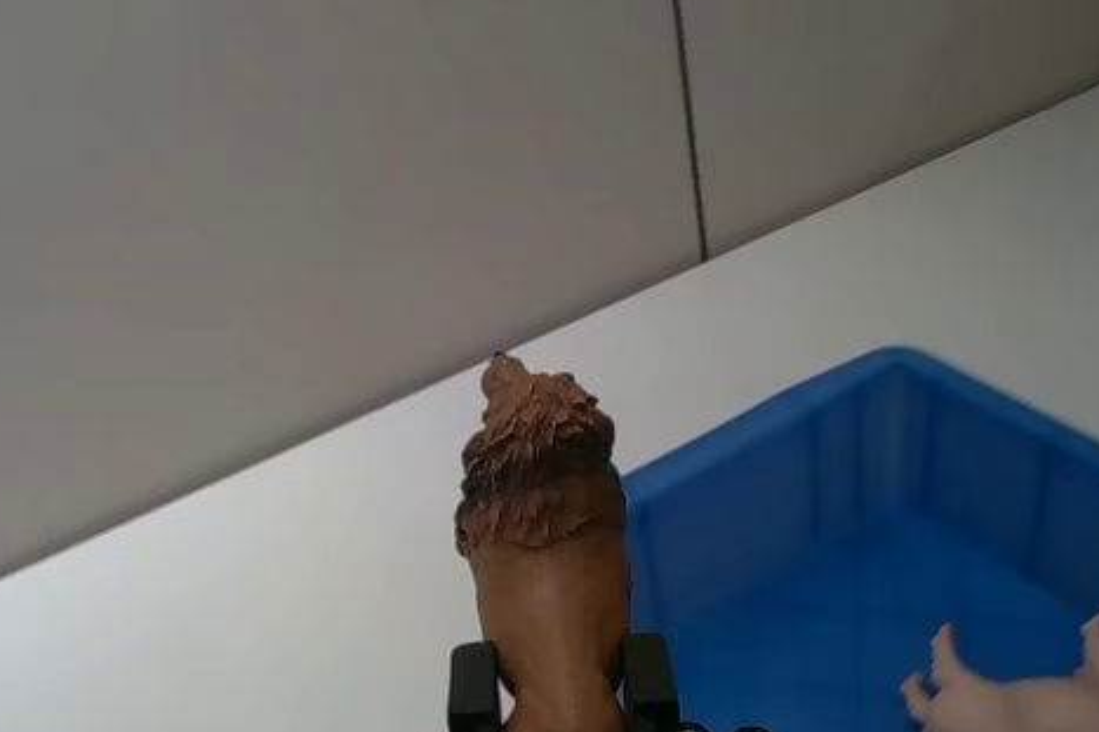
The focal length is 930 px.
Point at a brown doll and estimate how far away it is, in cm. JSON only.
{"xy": [549, 589], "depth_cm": 17.5}
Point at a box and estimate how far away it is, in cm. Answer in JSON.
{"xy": [810, 431], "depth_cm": 33.4}
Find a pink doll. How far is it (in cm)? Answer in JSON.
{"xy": [1074, 723], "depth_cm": 25.2}
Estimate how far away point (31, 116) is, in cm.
38.4
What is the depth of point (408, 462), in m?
0.461
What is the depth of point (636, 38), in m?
0.504
